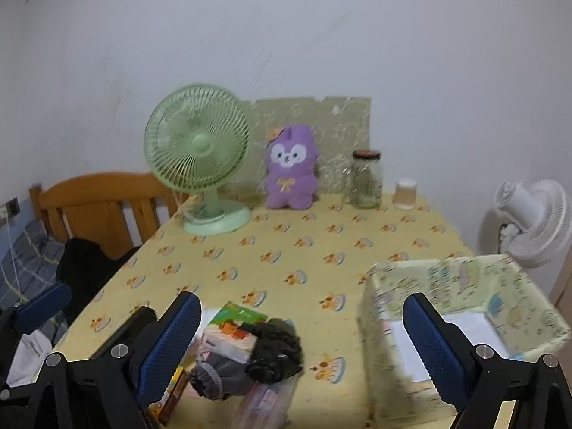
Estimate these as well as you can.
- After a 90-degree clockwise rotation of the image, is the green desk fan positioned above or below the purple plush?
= above
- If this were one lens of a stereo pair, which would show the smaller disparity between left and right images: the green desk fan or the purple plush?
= the purple plush
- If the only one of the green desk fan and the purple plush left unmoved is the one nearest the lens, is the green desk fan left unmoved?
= yes
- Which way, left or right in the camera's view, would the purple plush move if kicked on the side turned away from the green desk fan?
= left
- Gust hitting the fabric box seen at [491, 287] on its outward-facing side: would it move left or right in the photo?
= left
